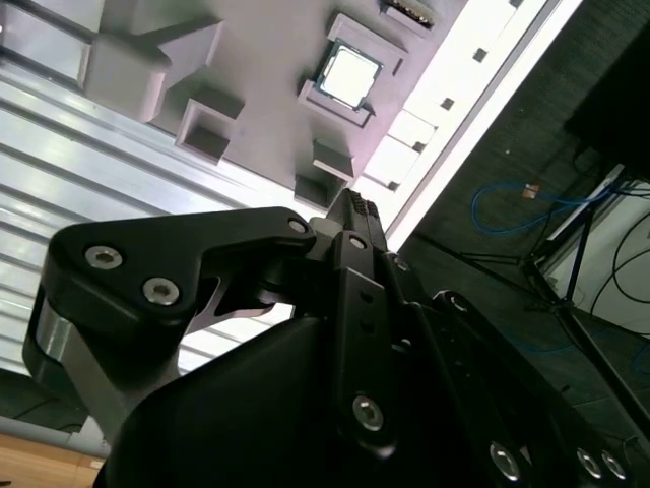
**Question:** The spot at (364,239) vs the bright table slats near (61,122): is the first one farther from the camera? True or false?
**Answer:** false

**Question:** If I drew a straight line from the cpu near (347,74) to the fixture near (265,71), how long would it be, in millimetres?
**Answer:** 61

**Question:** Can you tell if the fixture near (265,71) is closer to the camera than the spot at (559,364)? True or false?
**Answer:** true

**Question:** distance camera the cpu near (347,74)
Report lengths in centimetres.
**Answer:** 28.3

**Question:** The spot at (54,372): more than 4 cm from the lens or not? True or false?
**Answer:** true

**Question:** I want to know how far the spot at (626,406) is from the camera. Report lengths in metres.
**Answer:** 0.898

